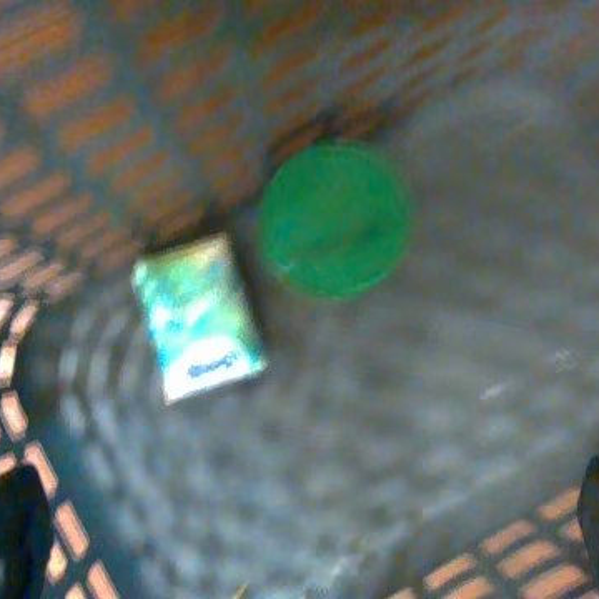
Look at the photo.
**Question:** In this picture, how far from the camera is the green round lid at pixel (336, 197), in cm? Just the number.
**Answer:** 24.1

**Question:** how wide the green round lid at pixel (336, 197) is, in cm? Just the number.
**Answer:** 6.6

